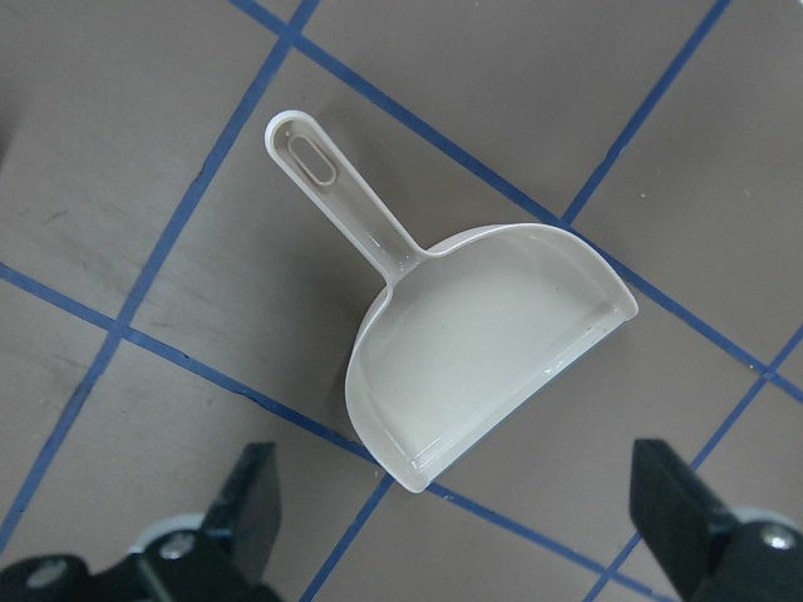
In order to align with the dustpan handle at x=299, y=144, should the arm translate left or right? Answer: Left.
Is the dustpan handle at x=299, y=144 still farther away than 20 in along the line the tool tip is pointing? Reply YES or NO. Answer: NO.
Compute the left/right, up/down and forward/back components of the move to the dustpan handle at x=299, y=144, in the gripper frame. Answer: 3.7 in to the left; 3.6 in up; 10.2 in forward.
